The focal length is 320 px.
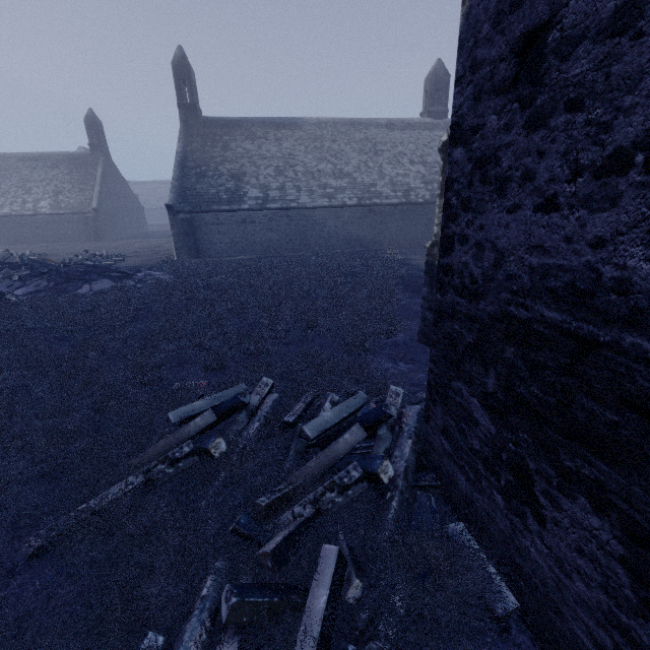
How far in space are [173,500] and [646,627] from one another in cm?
358

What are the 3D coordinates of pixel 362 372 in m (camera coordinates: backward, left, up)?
(-5.75, -0.66, -0.84)

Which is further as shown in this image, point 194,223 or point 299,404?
point 194,223

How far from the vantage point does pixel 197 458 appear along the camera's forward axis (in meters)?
3.70

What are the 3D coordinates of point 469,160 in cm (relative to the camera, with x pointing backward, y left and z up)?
(-260, -116, 131)

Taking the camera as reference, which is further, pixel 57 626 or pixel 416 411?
pixel 416 411

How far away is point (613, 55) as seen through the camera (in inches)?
59.0

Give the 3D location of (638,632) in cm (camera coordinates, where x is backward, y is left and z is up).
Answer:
(-168, -162, -159)

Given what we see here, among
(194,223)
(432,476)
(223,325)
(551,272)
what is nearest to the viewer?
(551,272)

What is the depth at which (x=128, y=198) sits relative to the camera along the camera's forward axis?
134 ft

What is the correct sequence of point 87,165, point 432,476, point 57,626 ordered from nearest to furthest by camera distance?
point 57,626
point 432,476
point 87,165

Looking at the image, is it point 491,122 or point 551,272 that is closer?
point 551,272

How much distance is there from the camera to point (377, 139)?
24.6 meters

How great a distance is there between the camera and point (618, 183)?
1532mm

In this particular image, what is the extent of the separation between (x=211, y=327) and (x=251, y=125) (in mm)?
21598

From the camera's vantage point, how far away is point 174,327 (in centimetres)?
817

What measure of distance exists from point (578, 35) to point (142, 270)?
59.4 feet

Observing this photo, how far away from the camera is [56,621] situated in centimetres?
231

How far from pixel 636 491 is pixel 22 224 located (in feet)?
148

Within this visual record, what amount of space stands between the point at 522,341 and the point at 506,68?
1.81 m

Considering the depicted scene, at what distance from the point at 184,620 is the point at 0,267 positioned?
73.3ft

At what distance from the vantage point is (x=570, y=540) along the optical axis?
2.02m

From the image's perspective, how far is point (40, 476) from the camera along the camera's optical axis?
4.12 metres
